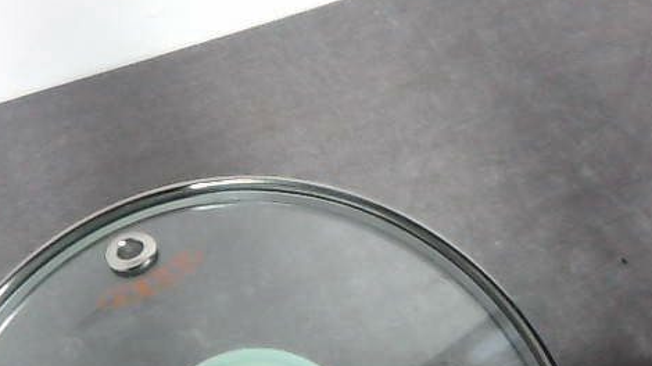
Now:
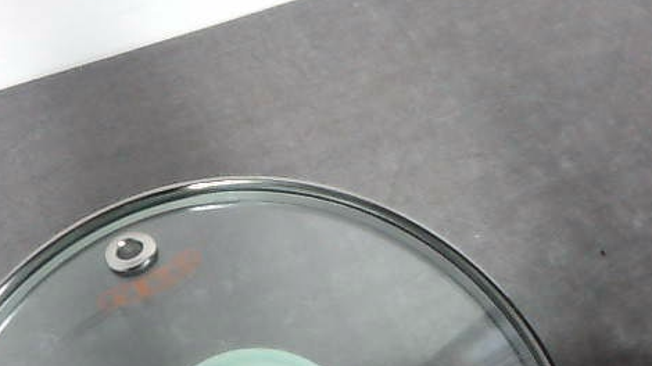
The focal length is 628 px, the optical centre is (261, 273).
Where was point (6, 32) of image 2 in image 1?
[32, 39]
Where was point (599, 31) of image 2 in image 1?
[620, 39]
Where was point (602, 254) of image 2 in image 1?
[624, 262]
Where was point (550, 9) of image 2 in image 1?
[570, 17]
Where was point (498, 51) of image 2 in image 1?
[519, 60]
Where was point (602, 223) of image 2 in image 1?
[624, 232]
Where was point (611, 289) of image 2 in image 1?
[632, 297]
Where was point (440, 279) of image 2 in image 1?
moved
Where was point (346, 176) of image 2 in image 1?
[366, 183]
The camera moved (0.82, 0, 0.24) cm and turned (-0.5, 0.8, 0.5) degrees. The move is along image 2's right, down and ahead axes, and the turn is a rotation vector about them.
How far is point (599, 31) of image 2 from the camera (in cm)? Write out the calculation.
Same point in image 1: (620, 39)
Lens distortion: small
With the camera's turn undone = (620, 39) rotated by (0.5, -0.8, -0.5) degrees = (608, 32)
Parallax in x = 608 - 599 = 9 px, too small to triangulate
Depth by eye: about 51.0 cm
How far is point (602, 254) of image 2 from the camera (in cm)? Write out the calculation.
Same point in image 1: (624, 262)
Lens distortion: small
With the camera's turn undone = (624, 262) rotated by (0.5, -0.8, -0.5) degrees = (612, 254)
Parallax in x = 612 - 602 = 10 px
Pixels from centre = 612 - 261 = 351 px
Depth = (focal length * move right - pixels from centre * move ahead) / parallax = (628 * 0.82 - 351 * 0.24) / 10 = (514.96 - 84.24) / 10 = 430.72 / 10 = 43.1 cm
